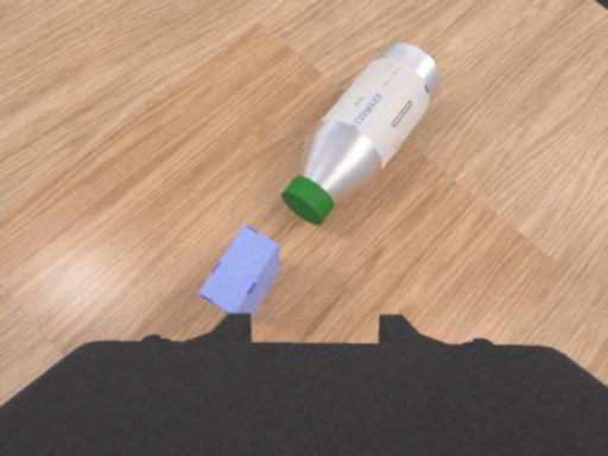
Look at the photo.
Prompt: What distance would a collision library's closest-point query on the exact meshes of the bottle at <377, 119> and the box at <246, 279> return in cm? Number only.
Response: 3.4

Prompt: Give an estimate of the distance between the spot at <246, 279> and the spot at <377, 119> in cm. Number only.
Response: 12.0

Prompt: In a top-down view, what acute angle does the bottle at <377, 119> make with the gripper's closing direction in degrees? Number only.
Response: 54

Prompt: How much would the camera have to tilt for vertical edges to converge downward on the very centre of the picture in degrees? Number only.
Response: 17

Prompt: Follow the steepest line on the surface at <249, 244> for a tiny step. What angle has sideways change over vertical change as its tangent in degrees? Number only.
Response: 90

